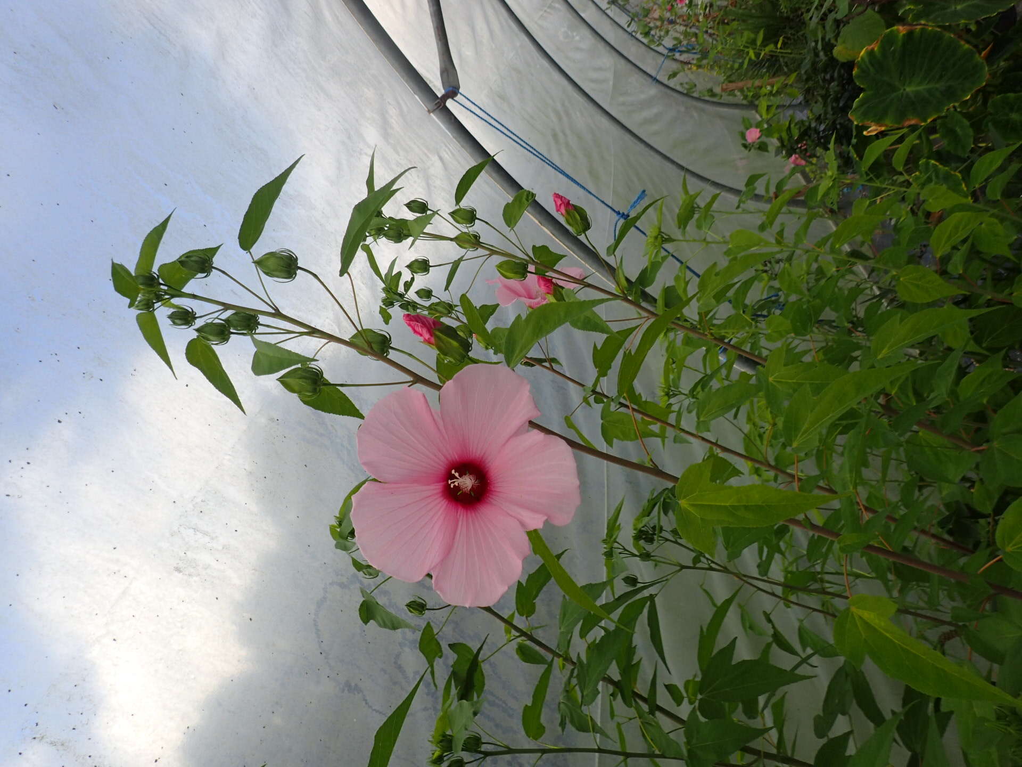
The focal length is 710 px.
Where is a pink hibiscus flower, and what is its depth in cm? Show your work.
Location: (460, 485)
Opposite edges: (409, 581), (517, 374)
Size in pixels = sqrt((517 - 409)**2 + (581 - 374)**2) = 233 px
True size ~ 15.2 cm
Depth = focal length * true size / size in pixels = 710 * 15.2 / 233 = 46.3 cm
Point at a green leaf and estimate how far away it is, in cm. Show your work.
Location: (913, 655)
Opposite edges: (845, 611), (1017, 704)
Size in pixels = sqrt((1017 - 845)**2 + (704 - 611)**2) = 196 px
True size ~ 9.3 cm
Depth = focal length * true size / size in pixels = 710 * 9.3 / 196 = 33.7 cm
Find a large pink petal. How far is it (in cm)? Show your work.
Location: (403, 527)
Opposite edges: (352, 502), (450, 549)
Size in pixels = sqrt((450 - 352)**2 + (549 - 502)**2) = 109 px
True size ~ 7.2 cm
Depth = focal length * true size / size in pixels = 710 * 7.2 / 109 = 46.9 cm
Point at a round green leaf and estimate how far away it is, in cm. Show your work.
Location: (914, 76)
Opposite edges: (852, 104), (978, 54)
Size in pixels = sqrt((978 - 852)**2 + (104 - 54)**2) = 136 px
True size ~ 19.7 cm
Depth = focal length * true size / size in pixels = 710 * 19.7 / 136 = 102.8 cm
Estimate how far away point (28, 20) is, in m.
0.753
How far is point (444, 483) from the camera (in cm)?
49.3
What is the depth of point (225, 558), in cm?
74.2
